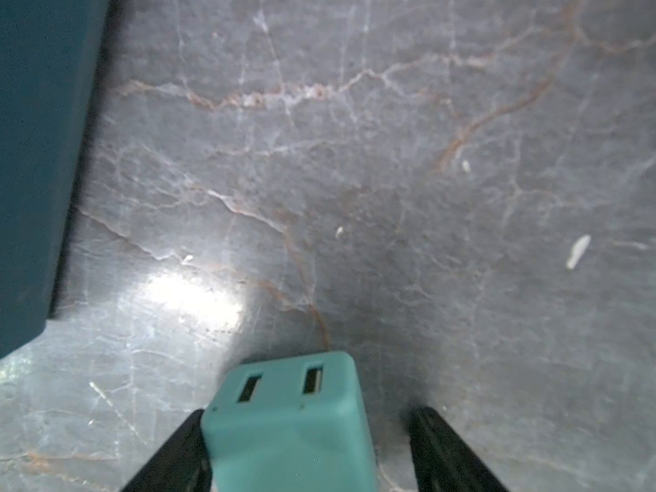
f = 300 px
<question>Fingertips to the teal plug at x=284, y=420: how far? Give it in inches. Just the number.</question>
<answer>1.0</answer>
